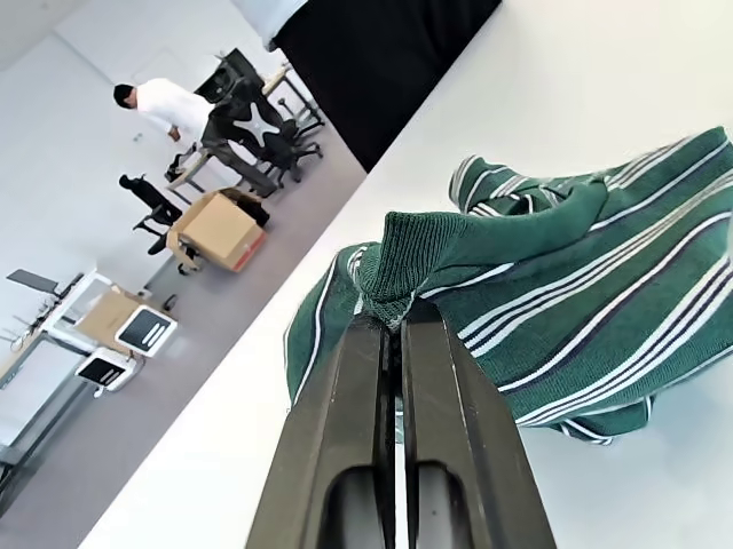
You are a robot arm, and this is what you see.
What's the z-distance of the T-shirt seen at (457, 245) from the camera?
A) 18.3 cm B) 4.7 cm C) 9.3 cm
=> C
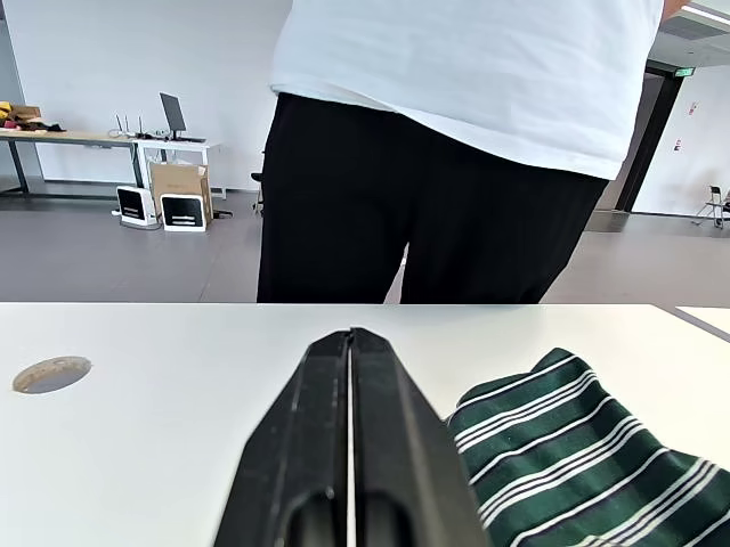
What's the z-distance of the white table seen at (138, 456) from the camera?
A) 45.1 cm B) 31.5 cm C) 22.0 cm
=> C
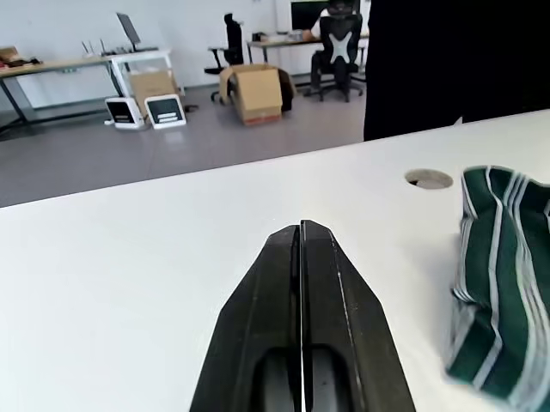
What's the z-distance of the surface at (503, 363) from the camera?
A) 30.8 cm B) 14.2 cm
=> B
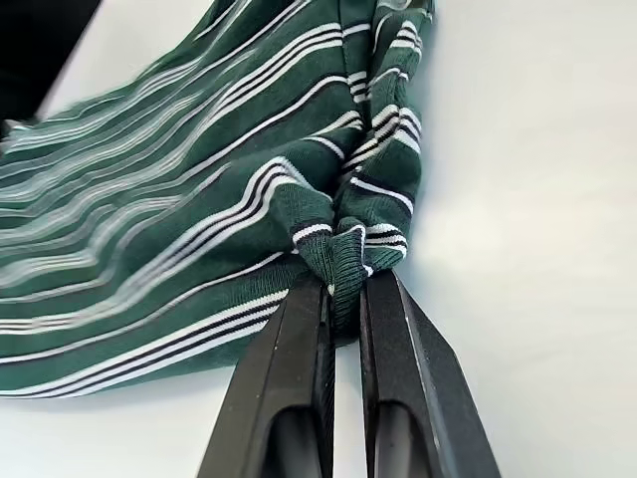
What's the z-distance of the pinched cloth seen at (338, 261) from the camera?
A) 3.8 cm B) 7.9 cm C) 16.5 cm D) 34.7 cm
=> B
